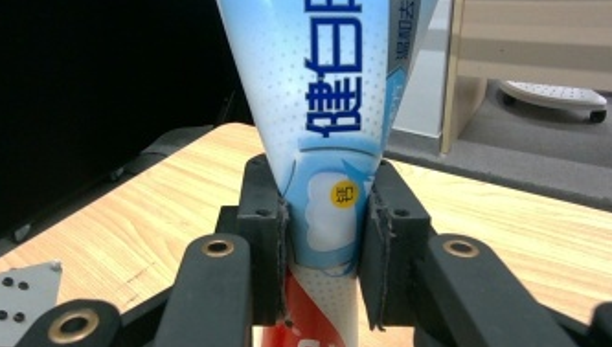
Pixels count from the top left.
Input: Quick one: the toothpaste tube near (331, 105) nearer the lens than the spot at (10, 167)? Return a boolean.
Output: true
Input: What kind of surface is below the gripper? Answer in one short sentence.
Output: It is a light wooden surface with a visible grain.
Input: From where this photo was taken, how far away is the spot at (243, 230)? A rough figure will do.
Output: roughly 8 cm
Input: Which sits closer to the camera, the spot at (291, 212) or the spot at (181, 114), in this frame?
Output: the spot at (291, 212)
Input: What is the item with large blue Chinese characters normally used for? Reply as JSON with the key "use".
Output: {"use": "cleaning teeth"}
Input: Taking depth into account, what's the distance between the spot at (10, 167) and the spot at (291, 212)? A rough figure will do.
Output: roughly 152 cm
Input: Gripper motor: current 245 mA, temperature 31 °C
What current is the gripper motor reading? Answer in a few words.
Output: 245 mA
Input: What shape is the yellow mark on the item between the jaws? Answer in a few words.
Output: Round, like a small circle.
